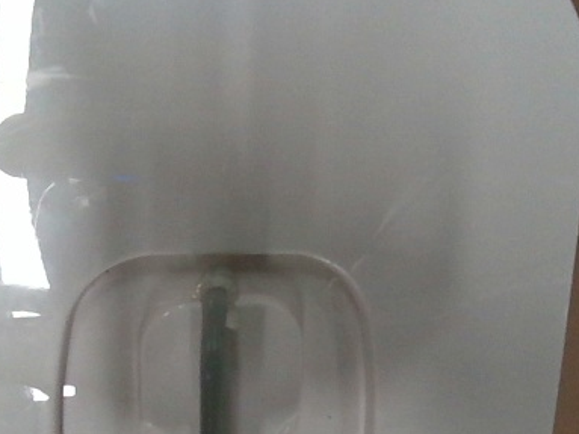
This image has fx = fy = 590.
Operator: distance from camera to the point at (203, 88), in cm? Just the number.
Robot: 16.8
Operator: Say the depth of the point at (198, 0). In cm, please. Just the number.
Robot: 16.7
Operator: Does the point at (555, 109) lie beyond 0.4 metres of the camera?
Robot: no
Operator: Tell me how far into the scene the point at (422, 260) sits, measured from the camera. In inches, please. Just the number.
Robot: 7.4
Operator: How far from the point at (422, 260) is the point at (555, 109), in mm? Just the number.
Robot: 60
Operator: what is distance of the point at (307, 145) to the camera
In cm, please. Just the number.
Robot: 17.6
